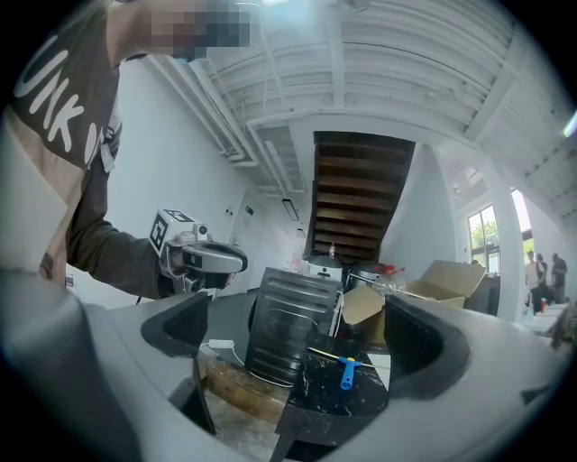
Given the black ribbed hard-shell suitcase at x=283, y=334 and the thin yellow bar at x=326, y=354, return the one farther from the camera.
The black ribbed hard-shell suitcase.

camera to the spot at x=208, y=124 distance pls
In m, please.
Approximately 1.284 m.

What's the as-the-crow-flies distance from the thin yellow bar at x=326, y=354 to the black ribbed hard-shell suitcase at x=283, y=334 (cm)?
Approximately 42.8 cm.

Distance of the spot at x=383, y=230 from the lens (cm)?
Approximately 200.5 cm.

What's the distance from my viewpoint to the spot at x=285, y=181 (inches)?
Approximately 96.4 in.

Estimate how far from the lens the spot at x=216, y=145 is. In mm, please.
Approximately 1652 mm.

